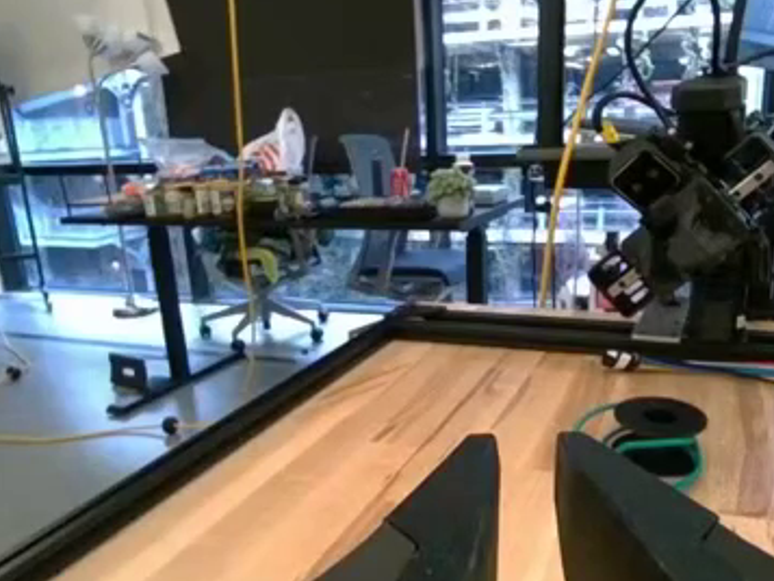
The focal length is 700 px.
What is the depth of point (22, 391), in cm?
309.1
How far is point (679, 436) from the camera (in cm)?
49.6
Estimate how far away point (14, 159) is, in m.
4.320
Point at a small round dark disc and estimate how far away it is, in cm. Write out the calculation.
Pixel: (655, 417)
Edge pixels: (616, 417), (705, 417)
Span in pixels = 705 − 616 = 89 px
Real span ≈ 6.4 cm
Depth = focal length × real span / span in pixels = 700 × 6.4 / 89 = 50.3 cm
